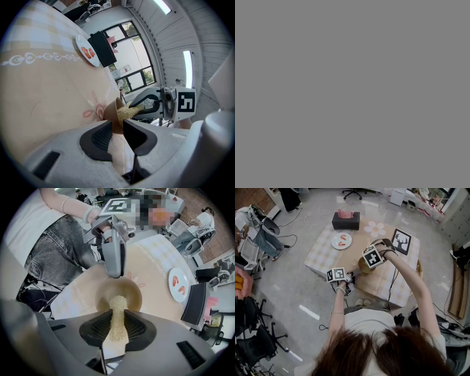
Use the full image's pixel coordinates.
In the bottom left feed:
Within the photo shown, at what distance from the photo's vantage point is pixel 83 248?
9.97 inches

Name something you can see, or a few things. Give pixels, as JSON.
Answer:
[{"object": "bowl", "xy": [134, 294]}]

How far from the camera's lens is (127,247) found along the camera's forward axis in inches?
8.59

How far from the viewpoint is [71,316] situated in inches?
6.42

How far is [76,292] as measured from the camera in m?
0.181

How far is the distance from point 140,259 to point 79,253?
1.061 ft

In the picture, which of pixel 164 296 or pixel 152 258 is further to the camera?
pixel 152 258

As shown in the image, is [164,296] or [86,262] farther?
[86,262]

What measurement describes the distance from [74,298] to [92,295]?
0.263 ft

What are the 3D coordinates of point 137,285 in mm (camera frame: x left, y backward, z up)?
(-64, -185, -7)

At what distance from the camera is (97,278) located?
0.189 metres

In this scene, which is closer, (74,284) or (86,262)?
(74,284)

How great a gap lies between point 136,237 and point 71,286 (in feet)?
5.970

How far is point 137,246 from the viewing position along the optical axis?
22.0cm

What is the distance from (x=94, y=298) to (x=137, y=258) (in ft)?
0.713

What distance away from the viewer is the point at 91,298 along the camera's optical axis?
178 millimetres

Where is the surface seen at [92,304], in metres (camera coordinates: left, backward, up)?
(0.089, -0.174, -0.074)

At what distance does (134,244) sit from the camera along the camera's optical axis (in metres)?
0.223
